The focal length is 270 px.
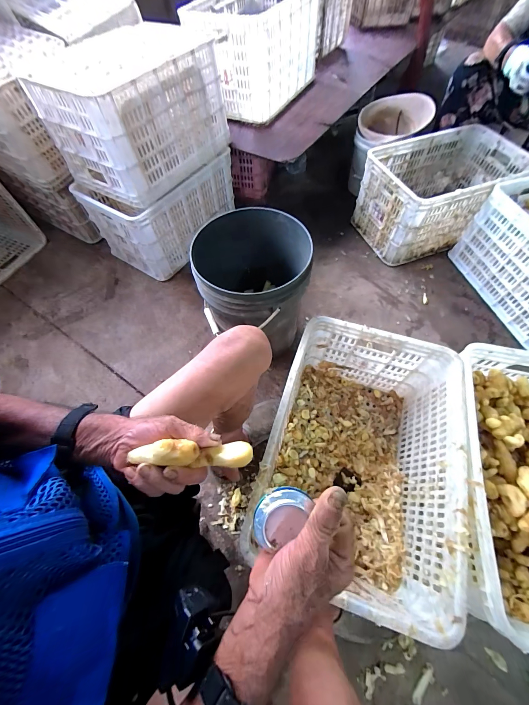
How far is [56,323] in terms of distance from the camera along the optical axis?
1059 millimetres

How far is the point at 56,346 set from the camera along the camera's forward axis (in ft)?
3.283

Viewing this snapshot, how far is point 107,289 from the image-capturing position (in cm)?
113.1

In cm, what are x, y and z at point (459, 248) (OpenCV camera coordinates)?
(79.6, -42.6, 110.3)

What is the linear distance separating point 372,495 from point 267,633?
0.565 m

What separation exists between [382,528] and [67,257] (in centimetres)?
158.4

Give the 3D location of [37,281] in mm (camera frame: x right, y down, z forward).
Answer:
(-1023, -321, 1221)

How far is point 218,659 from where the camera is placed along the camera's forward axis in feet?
0.756

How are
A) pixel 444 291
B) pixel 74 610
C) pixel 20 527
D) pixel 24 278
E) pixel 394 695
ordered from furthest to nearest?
pixel 24 278 → pixel 444 291 → pixel 394 695 → pixel 74 610 → pixel 20 527

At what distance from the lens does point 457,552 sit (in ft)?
1.452

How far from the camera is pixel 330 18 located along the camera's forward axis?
1301mm

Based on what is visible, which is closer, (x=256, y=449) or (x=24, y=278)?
(x=256, y=449)

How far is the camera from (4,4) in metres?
0.933

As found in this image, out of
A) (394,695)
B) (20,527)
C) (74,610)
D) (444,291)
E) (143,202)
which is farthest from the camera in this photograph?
(444,291)

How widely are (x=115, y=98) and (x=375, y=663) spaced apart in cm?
148.4

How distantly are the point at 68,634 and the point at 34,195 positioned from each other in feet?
5.144

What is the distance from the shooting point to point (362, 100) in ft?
5.272

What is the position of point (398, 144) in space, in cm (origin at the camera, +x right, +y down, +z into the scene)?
(53.7, -83.1, 108.3)

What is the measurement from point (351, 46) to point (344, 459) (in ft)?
7.209

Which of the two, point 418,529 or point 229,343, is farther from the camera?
point 418,529

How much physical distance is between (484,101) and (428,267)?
65.3 cm

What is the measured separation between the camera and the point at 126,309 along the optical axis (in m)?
1.075

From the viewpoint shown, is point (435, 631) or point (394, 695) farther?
point (394, 695)
